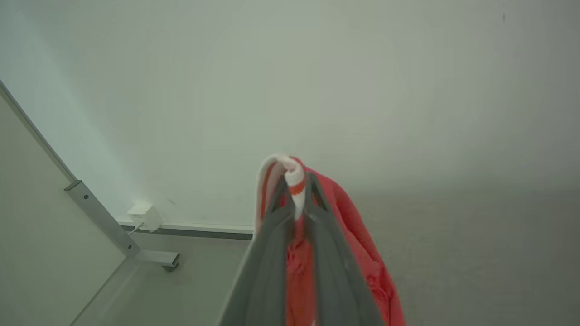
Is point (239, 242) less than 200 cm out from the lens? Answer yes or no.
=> yes
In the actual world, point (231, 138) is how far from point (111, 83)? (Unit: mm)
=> Straight line: 339 mm.
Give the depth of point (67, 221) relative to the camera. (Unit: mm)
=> Looks like 557 mm.
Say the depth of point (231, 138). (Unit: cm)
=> It's roughly 55.0 cm from the lens.
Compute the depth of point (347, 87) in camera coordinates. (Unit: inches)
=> I'd say 16.7 in.
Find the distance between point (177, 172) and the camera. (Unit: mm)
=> About 661 mm from the camera.
